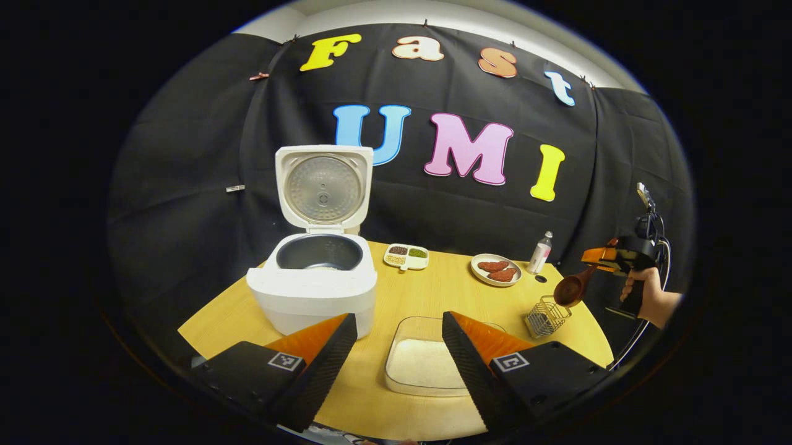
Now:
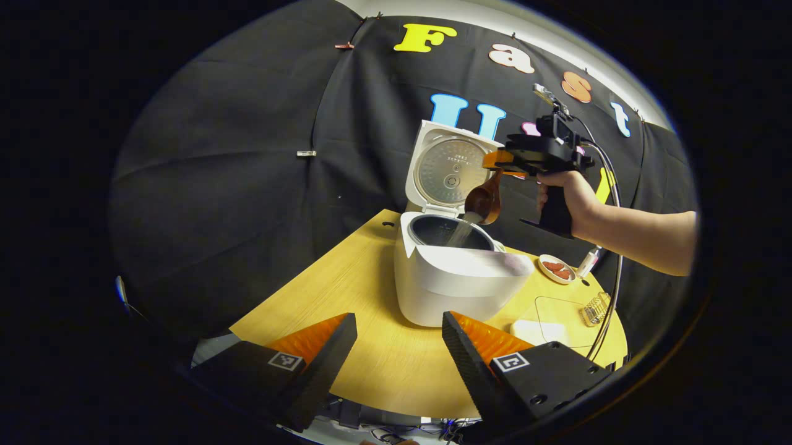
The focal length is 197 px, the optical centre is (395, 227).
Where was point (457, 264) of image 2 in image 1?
[270, 286]
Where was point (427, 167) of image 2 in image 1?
[294, 190]
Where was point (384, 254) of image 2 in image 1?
hidden
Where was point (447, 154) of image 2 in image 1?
[307, 174]
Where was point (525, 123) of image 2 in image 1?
[433, 115]
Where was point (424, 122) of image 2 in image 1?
[278, 150]
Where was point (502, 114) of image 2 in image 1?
[407, 111]
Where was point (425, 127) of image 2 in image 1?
[279, 154]
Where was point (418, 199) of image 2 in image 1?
[299, 222]
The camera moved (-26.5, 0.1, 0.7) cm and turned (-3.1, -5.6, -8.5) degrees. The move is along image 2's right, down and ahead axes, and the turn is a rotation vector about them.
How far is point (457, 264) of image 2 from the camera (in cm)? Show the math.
In image 1: (270, 286)
Lens distortion: too large to triangulate
Depth by eye ≈ 26.1 cm
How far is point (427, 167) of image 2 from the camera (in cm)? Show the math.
In image 1: (294, 190)
Lens distortion: too large to triangulate
Depth by eye ≈ 45.1 cm
